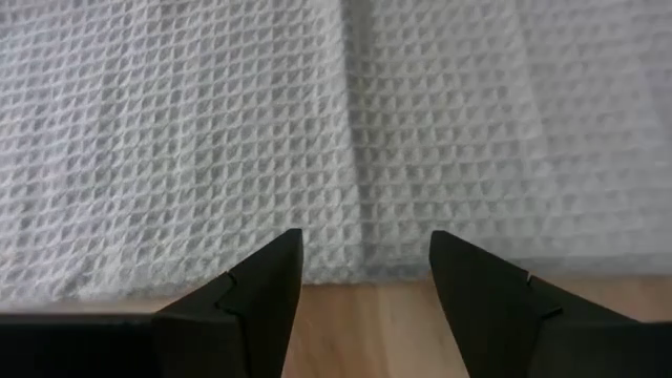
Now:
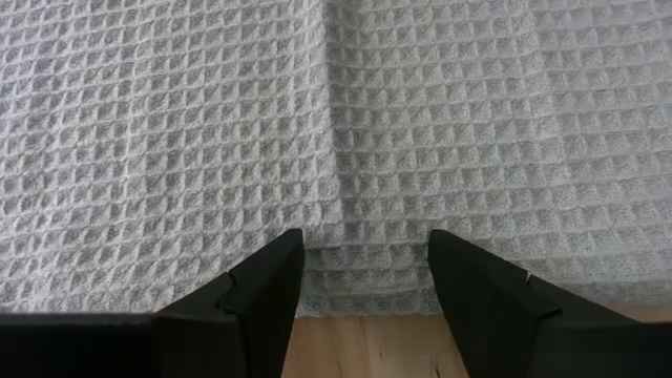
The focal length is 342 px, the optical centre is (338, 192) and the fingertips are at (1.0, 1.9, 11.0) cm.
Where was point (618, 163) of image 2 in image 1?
[595, 158]
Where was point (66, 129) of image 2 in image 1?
[129, 132]
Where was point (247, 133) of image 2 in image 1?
[278, 132]
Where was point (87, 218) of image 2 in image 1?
[147, 205]
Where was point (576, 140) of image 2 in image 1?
[558, 139]
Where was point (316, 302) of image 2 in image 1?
[335, 271]
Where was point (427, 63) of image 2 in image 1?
[431, 73]
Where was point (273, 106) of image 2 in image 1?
[300, 109]
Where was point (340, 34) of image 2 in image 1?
[357, 49]
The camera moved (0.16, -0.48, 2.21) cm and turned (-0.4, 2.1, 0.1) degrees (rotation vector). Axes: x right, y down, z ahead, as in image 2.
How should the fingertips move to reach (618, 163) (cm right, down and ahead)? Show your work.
In image 1: (595, 158)
Lens distortion: small
With the camera's turn undone = (595, 158) rotated by (0.4, -2.1, -0.1) degrees = (576, 156)
Disparity in x = 576 − 618 = -42 px
Pixels from centre = 576 − 338 = 238 px
Depth = (focal length × move right − pixels from centre × move ahead) / disparity = (342 × 0.16 − 238 × 2.21) / (-42) = (54.72 − 525.98) / (-42) = -471.26 / (-42) = 11.2 cm
Right of the camera = (x − centre x) × depth / focal length = (618 − 338) × 11.2 / 342 = 9.2 cm
Down from the camera = (y − centre y) × depth / focal length = (163 − 192) × 11.2 / 342 = -0.9 cm
From the fingertips = (right, down, depth) − fingertips = (9.2, -0.9, 11.2) − (1.0, 1.9, 11.0) = (8.2, -2.8, 0.2) cm
Between the fingers? no
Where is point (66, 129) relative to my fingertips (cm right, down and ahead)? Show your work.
In image 1: (129, 132)
Lens distortion: small
With the camera's turn undone = (129, 132) rotated by (0.4, -2.1, -0.1) degrees = (111, 128)
Disparity in x = 111 − 66 = 45 px
Pixels from centre = 111 − 338 = -227 px
Depth = (focal length × move right − pixels from centre × move ahead) / disparity = (342 × 0.16 − (-227) × 2.21) / 45 = (54.72 − (-501.67)) / 45 = 556.39 / 45 = 12.4 cm
Right of the camera = (x − centre x) × depth / focal length = (66 − 338) × 12.4 / 342 = -9.9 cm
Down from the camera = (y − centre y) × depth / focal length = (129 − 192) × 12.4 / 342 = -2.3 cm
From the fingertips = (right, down, depth) − fingertips = (-9.9, -2.3, 12.4) − (1.0, 1.9, 11.0) = (-10.9, -4.2, 1.4) cm
Between the fingers? no
